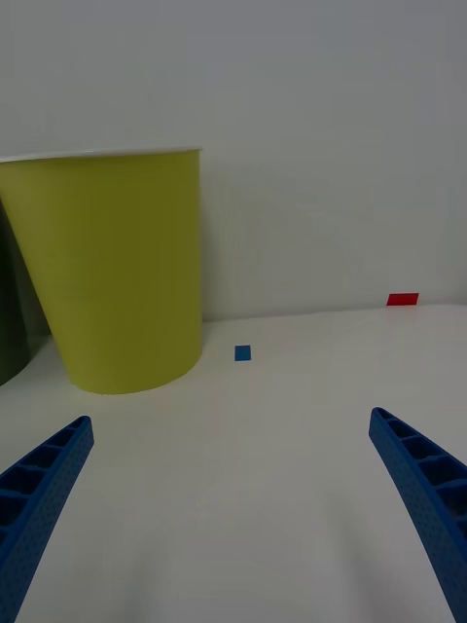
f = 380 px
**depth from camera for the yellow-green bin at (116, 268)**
Roughly 33.8 centimetres from the viewpoint.

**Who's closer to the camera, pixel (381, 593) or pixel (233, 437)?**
Pixel (381, 593), by the look of it.

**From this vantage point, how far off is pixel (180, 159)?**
Looks like 33.3 centimetres.

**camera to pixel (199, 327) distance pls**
Approximately 44.7 centimetres.

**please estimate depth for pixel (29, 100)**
44.1 centimetres or so.

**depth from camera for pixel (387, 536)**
About 22.9 centimetres from the camera.

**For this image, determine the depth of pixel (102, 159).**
Looks like 29.1 centimetres.

